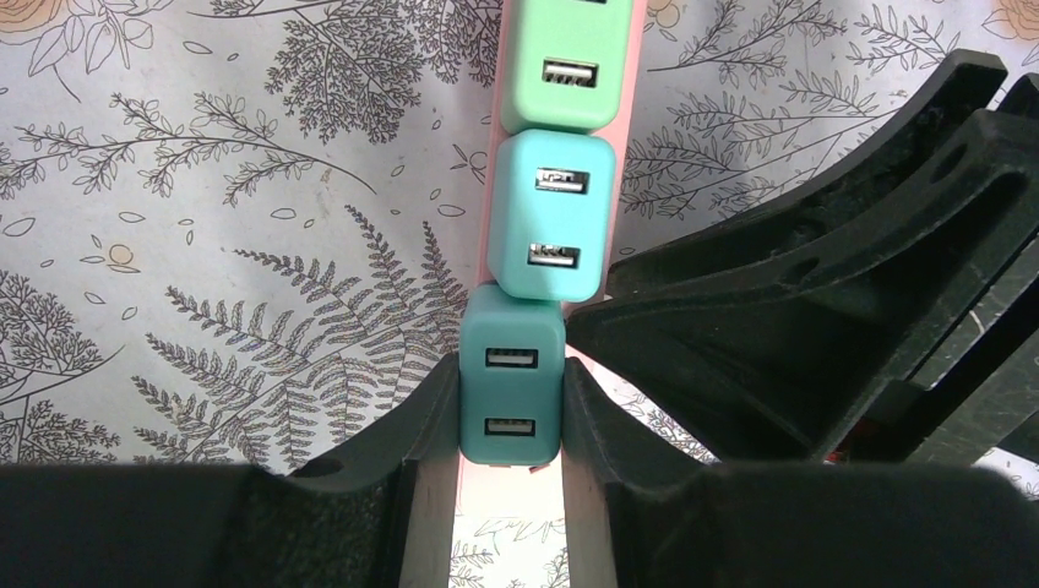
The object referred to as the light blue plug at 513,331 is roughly 41 mm long.
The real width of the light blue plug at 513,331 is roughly 24 mm.
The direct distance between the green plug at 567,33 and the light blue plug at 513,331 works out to 68 mm.
